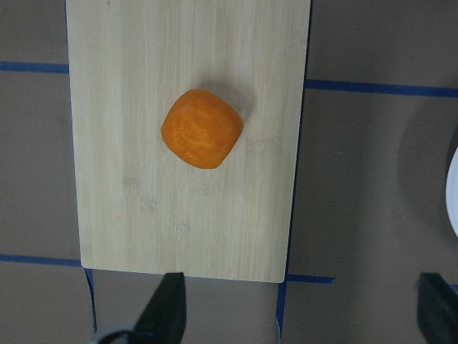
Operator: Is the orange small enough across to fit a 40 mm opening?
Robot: nope
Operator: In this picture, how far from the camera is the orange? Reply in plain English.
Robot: 313 mm from the camera.
